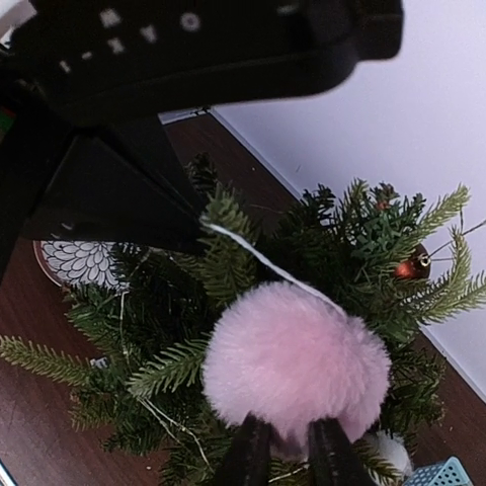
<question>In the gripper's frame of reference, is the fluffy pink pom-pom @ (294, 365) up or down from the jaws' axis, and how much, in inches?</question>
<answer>0.9 inches up</answer>
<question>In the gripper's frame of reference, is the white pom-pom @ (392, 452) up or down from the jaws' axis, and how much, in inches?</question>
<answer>2.1 inches down</answer>
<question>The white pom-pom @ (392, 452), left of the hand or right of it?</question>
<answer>right</answer>
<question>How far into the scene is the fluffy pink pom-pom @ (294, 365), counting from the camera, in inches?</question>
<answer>approximately 3.3 inches</answer>
